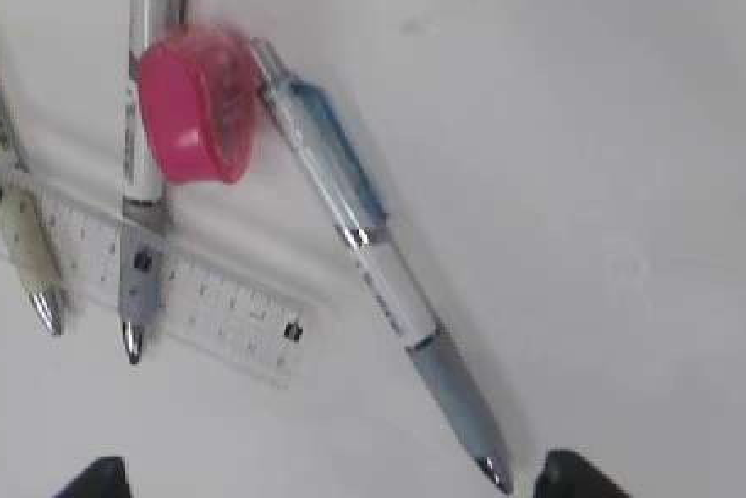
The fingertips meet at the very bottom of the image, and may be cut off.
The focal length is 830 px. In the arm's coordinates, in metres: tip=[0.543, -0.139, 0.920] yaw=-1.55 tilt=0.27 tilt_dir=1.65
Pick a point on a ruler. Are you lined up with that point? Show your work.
Ruler: at (220, 310)
Going straight down, the gripper lands at: (439, 205)
Error right in the image ≈ -0.062 m
Error up in the image ≈ -0.034 m
Image right, in the arm's axes = (cos(yaw), sin(yaw)) = (cos(-1.55), sin(-1.55)) = (0.021, -1.000)
Image up, in the arm's axes = (-sin(yaw), cos(yaw)) = (1.000, 0.021)
Move = error right × image right + error up × image up = -0.062 × (0.021, -1.000) + (-0.034) × (1.000, 0.021) = (-0.035, 0.061) m
New position = tip + move = (0.543, -0.139) + (-0.035, 0.061) = (0.508, -0.078) m
Distance to move = √((-0.035)² + 0.061²) = 0.070 m
Lined up (within 0.02 m)? 0.070 ≥ 0.02, so no
